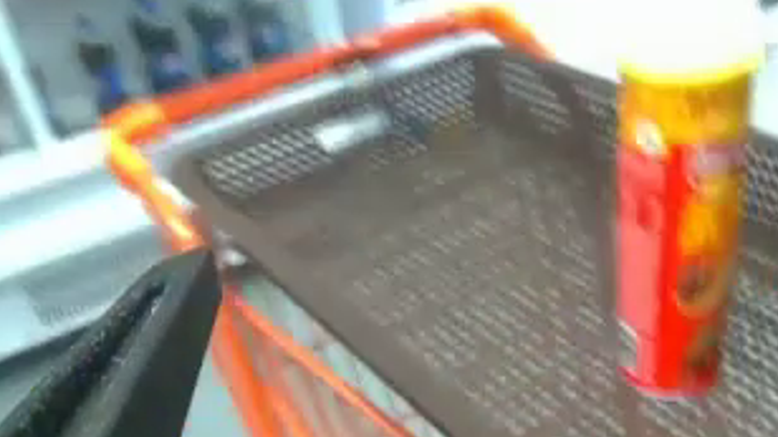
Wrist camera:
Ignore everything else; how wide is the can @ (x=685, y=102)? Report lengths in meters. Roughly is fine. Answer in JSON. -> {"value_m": 0.07}
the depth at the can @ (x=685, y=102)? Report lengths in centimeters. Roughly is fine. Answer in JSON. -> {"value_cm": 39}
